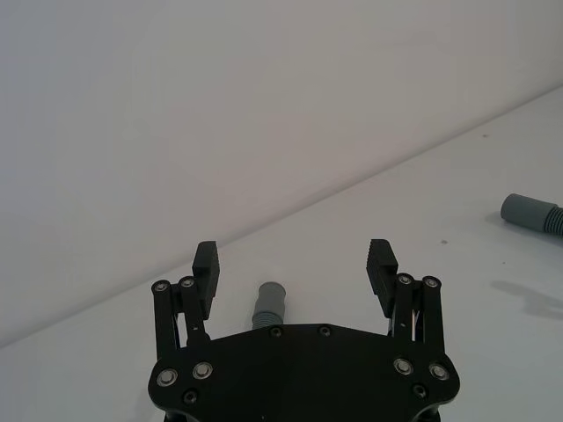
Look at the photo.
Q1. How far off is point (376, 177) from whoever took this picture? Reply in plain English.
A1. Looking through the camera, point (376, 177) is about 18.3 inches away.

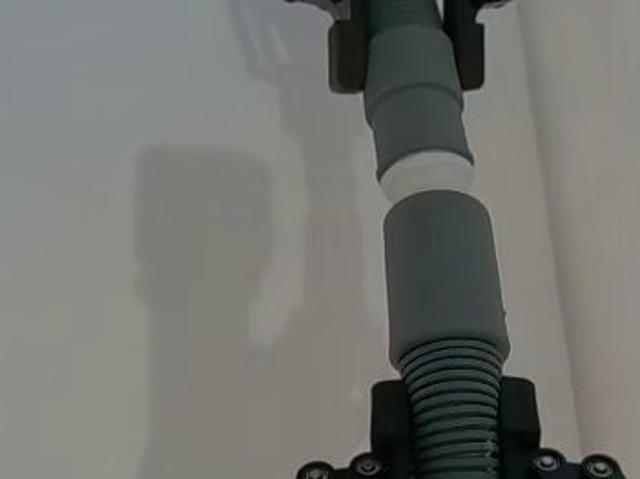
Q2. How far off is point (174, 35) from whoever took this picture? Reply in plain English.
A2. Looking through the camera, point (174, 35) is about 11.6 inches away.

